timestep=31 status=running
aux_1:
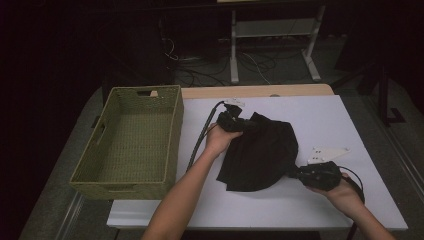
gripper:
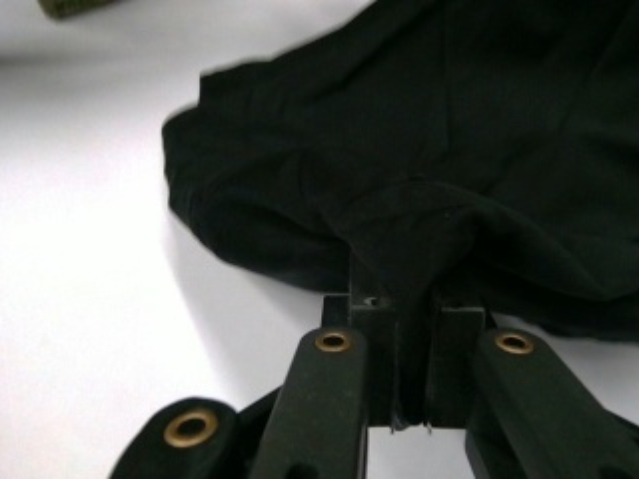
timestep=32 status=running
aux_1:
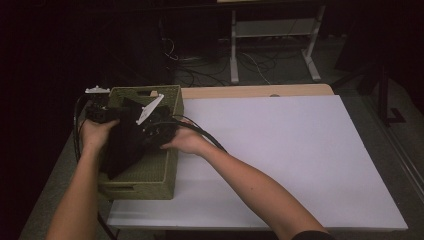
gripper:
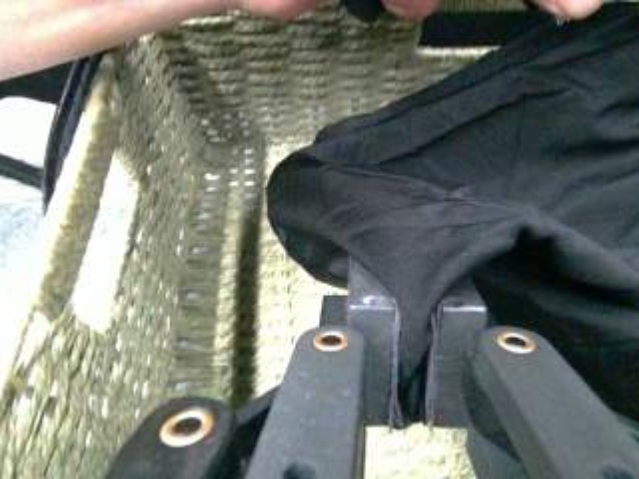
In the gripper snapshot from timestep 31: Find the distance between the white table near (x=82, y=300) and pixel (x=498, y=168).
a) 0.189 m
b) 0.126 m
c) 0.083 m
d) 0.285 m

a

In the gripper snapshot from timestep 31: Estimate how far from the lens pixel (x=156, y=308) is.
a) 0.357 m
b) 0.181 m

b

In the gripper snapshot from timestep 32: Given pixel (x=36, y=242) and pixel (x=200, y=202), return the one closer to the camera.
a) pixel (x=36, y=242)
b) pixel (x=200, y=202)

a

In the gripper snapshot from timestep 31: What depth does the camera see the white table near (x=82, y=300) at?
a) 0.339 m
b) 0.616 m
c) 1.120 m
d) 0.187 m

d

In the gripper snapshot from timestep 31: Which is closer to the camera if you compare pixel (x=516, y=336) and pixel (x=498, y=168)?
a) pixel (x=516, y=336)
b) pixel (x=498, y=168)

a

